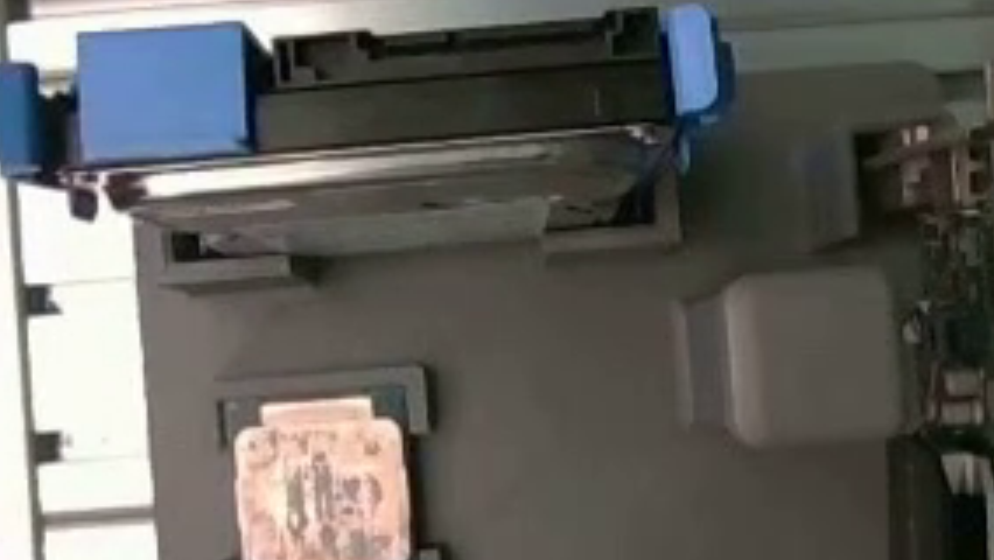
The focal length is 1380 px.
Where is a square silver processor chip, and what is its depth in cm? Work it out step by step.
Position in the image: (320, 470)
Edges: (235, 503), (406, 491)
Span in the image = √((406 - 235)² + (503 - 491)²) = 171 px
True span ≈ 4.3 cm
Distance = focal length · true span / span in the image = 1380 · 4.3 / 171 = 34.7 cm
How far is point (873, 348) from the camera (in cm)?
22.8
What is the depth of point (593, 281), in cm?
36.5
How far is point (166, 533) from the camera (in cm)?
36.4
